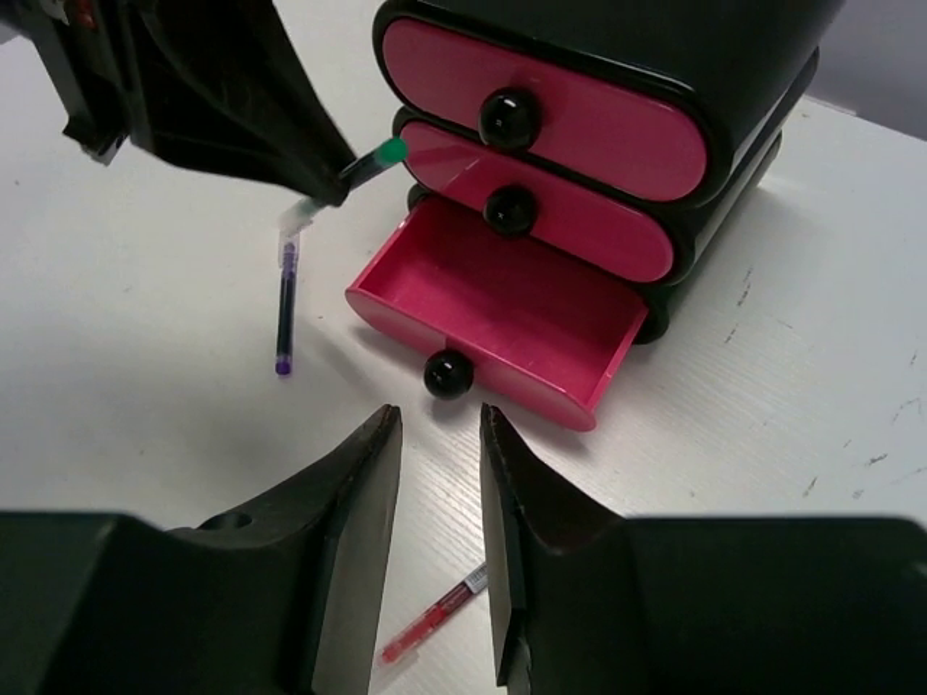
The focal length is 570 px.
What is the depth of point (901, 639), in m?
0.030
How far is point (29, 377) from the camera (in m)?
0.399
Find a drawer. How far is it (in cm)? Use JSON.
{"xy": [616, 136], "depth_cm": 25.2}
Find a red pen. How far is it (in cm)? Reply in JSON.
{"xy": [474, 582], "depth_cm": 30.2}
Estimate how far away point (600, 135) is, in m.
0.256
